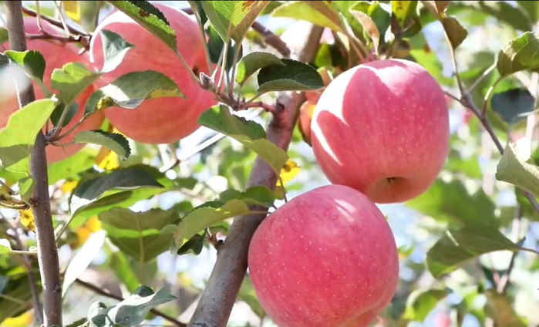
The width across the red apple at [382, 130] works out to 3 in.
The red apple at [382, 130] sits 21 in from the camera.
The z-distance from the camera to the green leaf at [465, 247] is 25 in.
